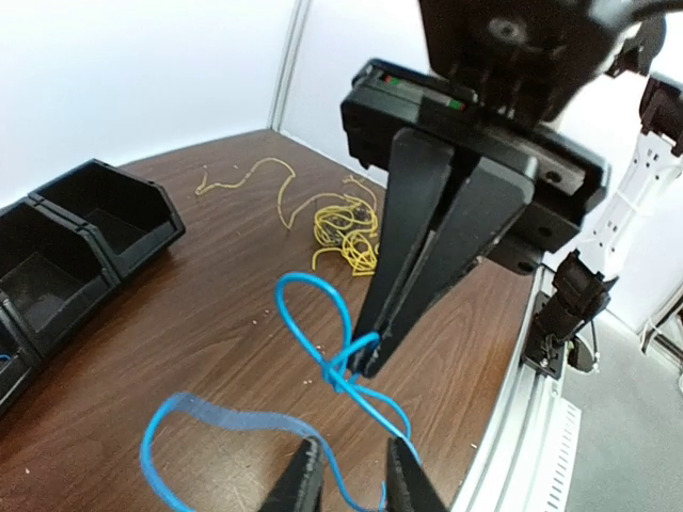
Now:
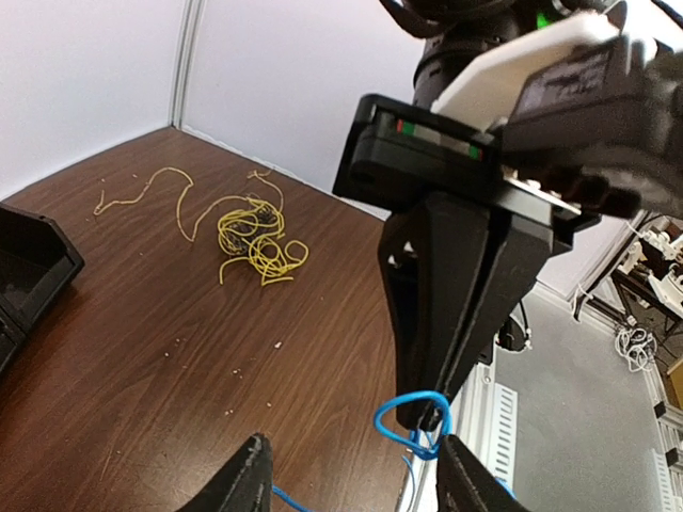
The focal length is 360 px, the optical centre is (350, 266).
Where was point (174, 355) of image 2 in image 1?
[262, 324]
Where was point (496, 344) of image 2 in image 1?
[566, 361]
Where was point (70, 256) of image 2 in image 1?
[174, 221]
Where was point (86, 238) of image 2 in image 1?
[186, 213]
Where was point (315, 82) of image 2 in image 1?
hidden
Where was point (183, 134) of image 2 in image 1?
[281, 137]
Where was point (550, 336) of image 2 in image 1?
[617, 363]
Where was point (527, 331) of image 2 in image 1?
[596, 355]
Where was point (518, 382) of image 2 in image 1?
[582, 400]
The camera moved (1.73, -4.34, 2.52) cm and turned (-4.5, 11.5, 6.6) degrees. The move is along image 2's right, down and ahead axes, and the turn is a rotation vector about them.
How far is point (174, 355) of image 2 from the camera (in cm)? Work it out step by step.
In image 1: (262, 324)
Lens distortion: too large to triangulate
Estimated depth ≈ 33.6 cm
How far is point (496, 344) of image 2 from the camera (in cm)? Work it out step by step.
In image 1: (566, 361)
Lens distortion: too large to triangulate
Estimated depth ≈ 50.5 cm
